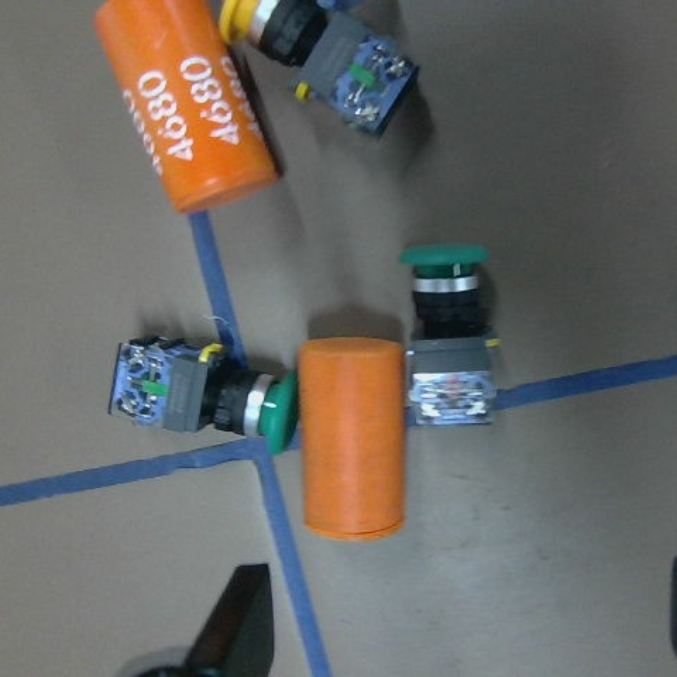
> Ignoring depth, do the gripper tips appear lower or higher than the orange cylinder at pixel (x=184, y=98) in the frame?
lower
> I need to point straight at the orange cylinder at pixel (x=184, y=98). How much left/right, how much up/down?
left by 0.096 m; up by 0.135 m
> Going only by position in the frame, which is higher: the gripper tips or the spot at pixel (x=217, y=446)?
the spot at pixel (x=217, y=446)
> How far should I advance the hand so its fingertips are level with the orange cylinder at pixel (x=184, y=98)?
0.088 m
